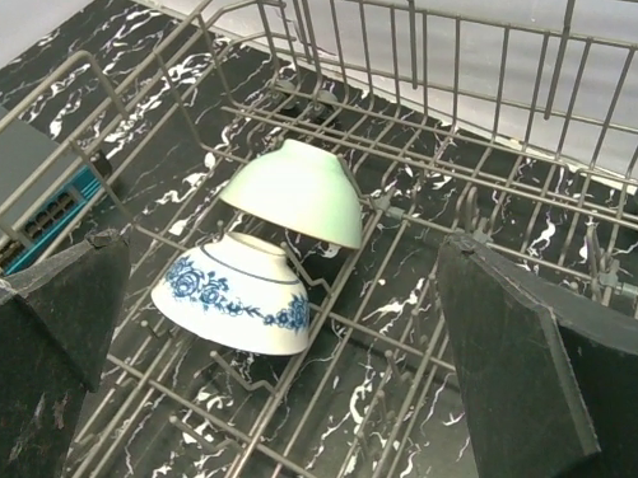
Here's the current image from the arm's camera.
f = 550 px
1. Give the straight-line distance between the blue-patterned white bowl near (229, 293) and the tool tip.
0.216 m in a straight line.
